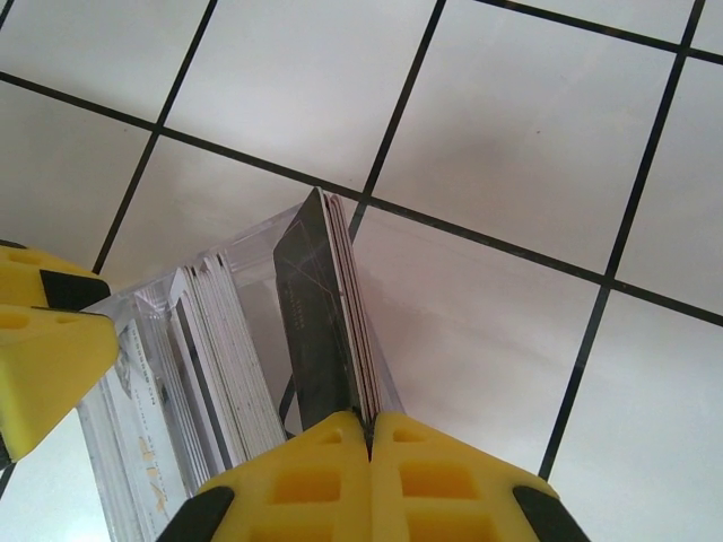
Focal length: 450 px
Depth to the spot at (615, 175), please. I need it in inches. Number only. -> 6.9
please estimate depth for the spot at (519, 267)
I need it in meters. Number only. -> 0.174
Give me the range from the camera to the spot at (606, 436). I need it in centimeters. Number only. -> 16.3
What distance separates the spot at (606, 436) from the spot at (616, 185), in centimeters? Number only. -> 9.6
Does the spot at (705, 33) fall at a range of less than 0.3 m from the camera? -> yes
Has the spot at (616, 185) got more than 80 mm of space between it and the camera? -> yes
